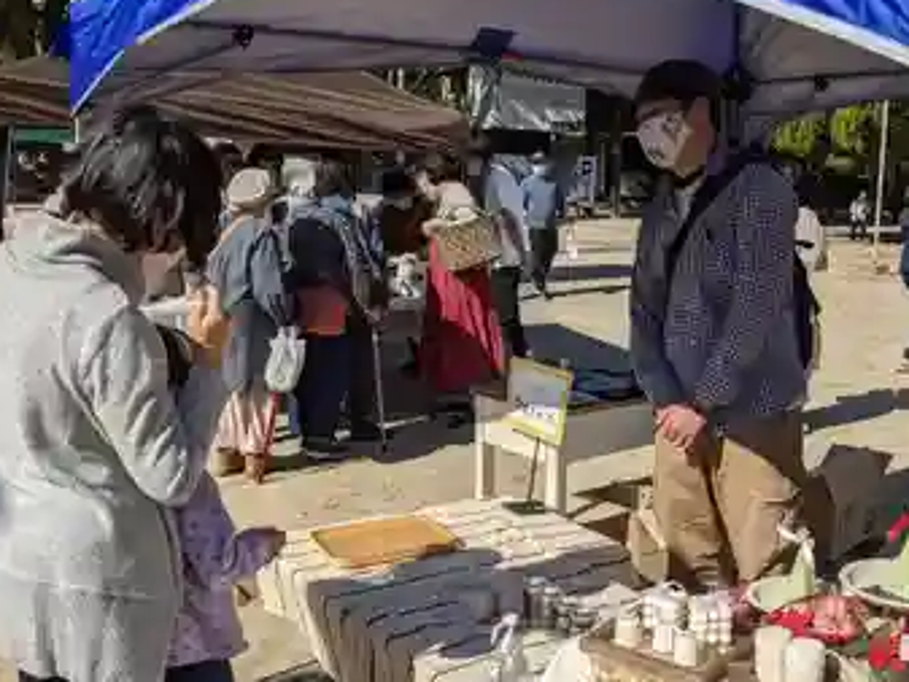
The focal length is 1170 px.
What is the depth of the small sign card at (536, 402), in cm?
461.3
